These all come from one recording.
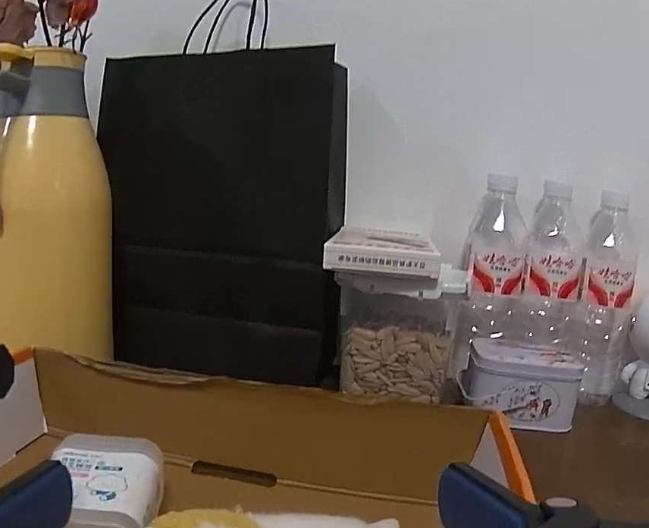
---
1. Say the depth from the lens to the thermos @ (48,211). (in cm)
roughly 41.2 cm
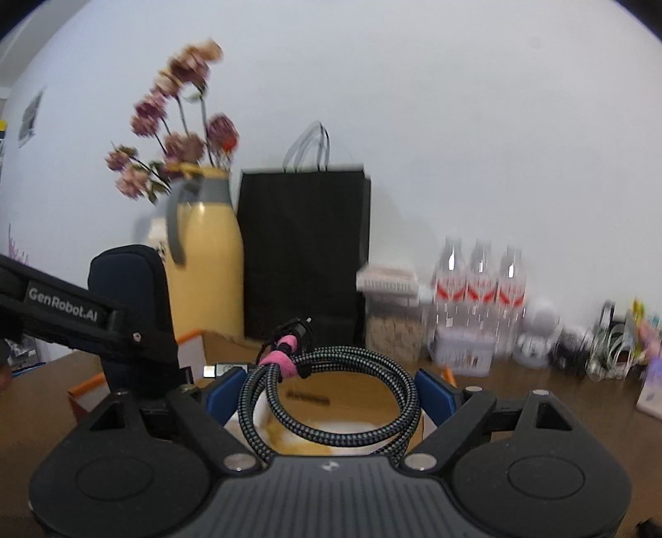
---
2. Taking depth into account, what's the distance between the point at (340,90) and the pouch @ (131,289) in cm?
roughly 60.9 cm
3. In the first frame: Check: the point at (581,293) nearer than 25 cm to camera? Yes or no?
no
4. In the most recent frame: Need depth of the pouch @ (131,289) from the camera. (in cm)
roughly 16.3 cm
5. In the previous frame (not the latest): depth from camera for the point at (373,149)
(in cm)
roughly 60.1 cm
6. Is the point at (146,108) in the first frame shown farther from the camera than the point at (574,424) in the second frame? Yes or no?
yes
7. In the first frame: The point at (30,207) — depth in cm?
roughly 40.2 cm
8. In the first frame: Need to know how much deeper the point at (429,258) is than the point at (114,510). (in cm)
roughly 22.7 cm
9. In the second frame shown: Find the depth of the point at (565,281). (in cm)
roughly 51.6 cm
